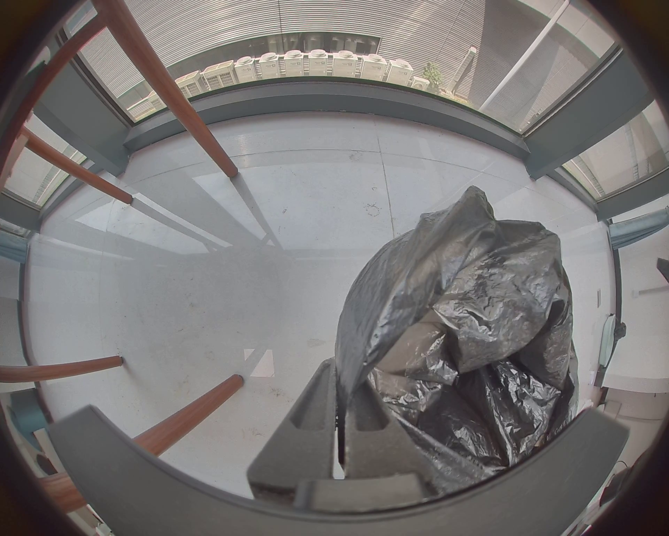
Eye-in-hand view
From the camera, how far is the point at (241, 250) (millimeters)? I'd say 313 millimeters.
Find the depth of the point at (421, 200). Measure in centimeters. That's 35.5 centimeters.
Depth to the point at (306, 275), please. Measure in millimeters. The camera is 316 millimeters from the point at (306, 275).
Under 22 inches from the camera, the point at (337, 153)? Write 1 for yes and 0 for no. 1
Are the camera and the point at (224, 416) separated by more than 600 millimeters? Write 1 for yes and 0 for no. 0
